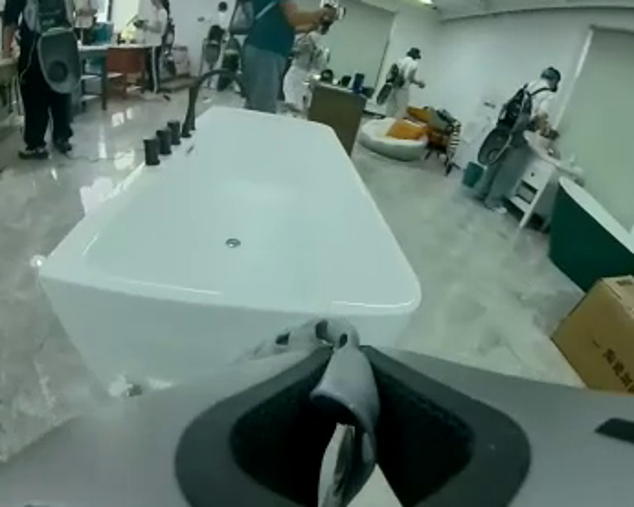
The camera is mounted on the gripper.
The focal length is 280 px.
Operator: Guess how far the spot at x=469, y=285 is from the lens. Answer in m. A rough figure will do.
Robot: 1.6 metres
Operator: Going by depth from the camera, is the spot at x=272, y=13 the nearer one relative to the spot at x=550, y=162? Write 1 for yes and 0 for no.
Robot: 1
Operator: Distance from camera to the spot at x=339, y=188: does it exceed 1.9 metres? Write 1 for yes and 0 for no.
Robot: 0
